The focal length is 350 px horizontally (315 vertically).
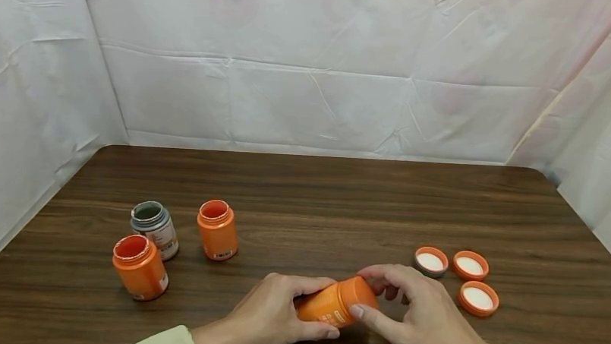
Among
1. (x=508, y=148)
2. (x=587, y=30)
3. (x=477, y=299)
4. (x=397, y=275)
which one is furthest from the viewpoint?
(x=508, y=148)

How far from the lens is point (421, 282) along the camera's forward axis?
38.3 centimetres

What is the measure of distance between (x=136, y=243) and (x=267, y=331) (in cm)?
21.2

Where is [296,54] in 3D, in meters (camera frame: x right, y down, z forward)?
(-0.017, -0.240, 0.638)

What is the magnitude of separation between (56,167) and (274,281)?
0.524 metres

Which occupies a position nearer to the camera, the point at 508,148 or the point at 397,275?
the point at 397,275

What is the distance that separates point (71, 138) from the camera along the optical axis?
69.9 centimetres

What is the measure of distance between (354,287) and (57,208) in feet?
1.829

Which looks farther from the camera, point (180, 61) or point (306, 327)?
point (180, 61)

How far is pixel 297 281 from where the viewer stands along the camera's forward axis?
0.421 metres

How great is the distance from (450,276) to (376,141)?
0.338m

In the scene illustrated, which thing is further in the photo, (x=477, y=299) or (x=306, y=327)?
(x=477, y=299)

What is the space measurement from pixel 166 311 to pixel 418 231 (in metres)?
0.422

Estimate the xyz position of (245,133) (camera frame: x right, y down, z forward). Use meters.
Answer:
(-0.131, -0.095, 0.768)

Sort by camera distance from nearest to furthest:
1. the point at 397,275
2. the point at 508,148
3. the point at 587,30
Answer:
the point at 397,275, the point at 587,30, the point at 508,148

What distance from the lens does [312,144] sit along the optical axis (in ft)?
2.569

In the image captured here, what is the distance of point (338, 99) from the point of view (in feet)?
2.290

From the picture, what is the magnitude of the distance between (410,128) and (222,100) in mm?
396

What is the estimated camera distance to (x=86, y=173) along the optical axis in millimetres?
724

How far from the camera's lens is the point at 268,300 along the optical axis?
1.288 ft

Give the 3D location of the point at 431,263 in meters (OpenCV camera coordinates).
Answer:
(0.197, 0.157, 0.559)

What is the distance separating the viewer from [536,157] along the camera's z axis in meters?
0.762

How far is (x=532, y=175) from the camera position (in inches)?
30.39
